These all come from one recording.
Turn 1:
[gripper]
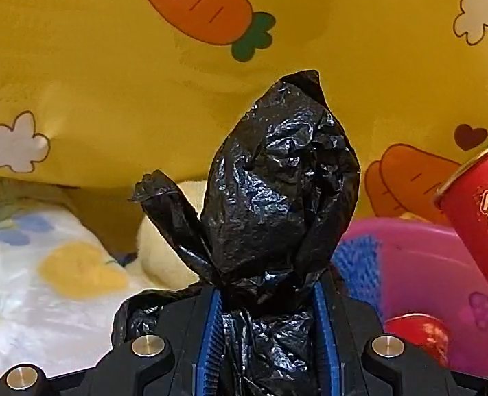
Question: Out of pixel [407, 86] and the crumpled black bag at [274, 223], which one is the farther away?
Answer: The more distant is pixel [407, 86].

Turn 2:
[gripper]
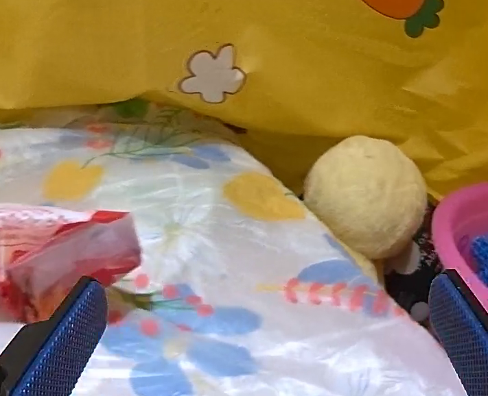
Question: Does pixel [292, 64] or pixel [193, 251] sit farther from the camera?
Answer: Looks like pixel [292, 64].

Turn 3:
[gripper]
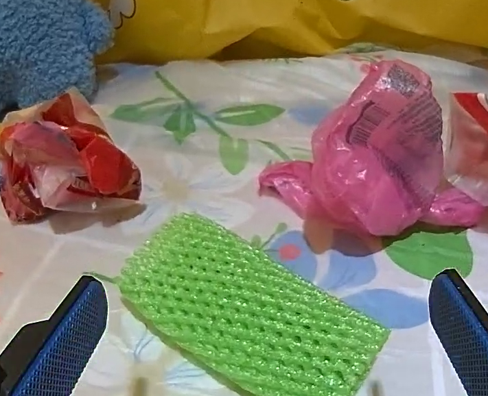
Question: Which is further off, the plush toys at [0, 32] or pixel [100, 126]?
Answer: Probably the plush toys at [0, 32].

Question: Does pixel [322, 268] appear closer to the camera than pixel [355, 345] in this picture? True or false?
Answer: false

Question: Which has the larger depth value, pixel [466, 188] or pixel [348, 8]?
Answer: I'd go with pixel [348, 8].

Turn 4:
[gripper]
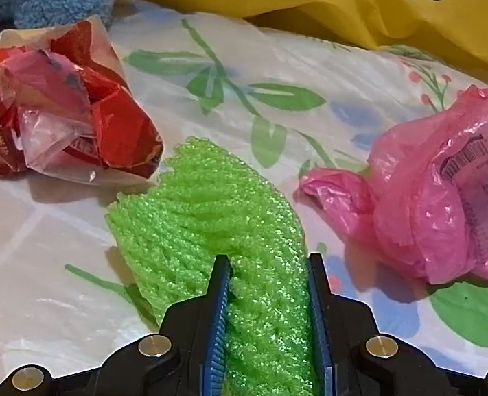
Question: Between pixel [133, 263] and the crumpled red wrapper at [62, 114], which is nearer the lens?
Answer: It's pixel [133, 263].

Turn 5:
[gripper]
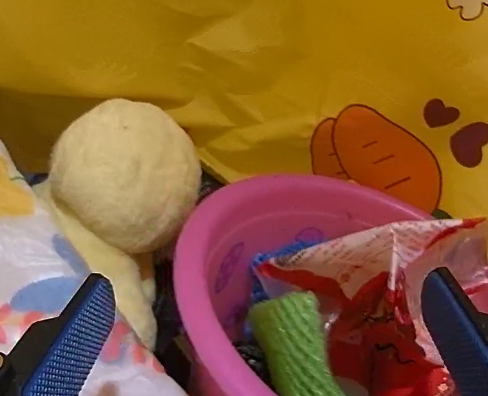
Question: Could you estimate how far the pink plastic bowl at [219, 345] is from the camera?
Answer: It's about 16.1 centimetres away.

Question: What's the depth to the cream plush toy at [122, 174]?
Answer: Somewhere near 32.2 centimetres.

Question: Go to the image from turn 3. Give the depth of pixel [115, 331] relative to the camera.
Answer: Roughly 18.6 centimetres from the viewpoint.

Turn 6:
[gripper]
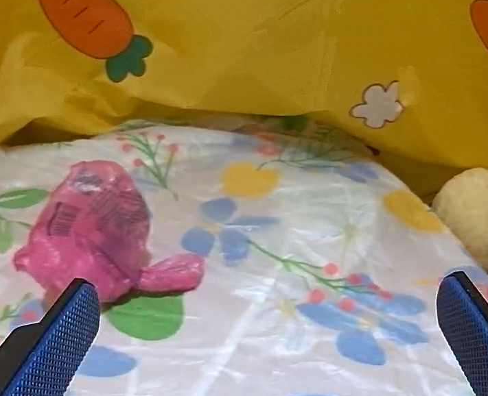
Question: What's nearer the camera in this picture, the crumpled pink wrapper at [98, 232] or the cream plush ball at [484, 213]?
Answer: That's the crumpled pink wrapper.

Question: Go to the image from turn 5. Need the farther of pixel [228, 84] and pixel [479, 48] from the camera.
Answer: Pixel [228, 84] is farther.

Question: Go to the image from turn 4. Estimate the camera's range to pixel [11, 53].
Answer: Looks like 14.3 centimetres.

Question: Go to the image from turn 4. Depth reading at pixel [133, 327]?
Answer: 14.8 centimetres.

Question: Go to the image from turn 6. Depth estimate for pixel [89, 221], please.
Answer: It's about 26.0 centimetres away.

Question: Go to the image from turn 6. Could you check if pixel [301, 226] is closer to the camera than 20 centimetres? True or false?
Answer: false

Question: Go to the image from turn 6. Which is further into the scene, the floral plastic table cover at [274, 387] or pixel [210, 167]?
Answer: That's pixel [210, 167].

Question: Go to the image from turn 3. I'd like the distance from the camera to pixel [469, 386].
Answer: Pixel [469, 386] sits about 8.2 centimetres away.

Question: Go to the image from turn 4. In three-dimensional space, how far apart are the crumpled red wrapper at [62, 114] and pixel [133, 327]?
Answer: ~8.7 centimetres

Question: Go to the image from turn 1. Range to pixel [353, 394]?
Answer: Maybe 6.9 centimetres.

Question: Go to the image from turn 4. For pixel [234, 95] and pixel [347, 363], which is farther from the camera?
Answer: It would be pixel [234, 95].

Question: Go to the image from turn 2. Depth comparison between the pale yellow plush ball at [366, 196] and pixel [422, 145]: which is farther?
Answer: Pixel [422, 145], I'd say.

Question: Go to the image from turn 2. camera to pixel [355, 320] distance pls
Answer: 27.4 centimetres or so.

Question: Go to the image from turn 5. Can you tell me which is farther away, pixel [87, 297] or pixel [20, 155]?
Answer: That would be pixel [20, 155].

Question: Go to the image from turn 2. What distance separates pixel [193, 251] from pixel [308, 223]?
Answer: Estimated: 10.9 centimetres.

